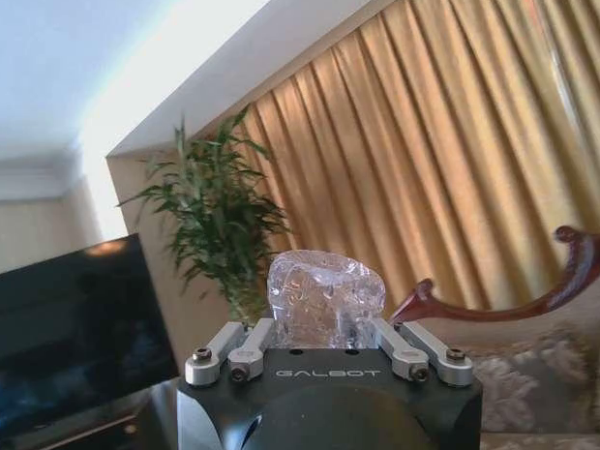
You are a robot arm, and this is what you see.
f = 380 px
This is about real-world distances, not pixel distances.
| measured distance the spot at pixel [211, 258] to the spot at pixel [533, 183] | 1.69 m |
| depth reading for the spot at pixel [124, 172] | 2.73 m |
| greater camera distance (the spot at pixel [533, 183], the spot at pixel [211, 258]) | the spot at pixel [211, 258] |
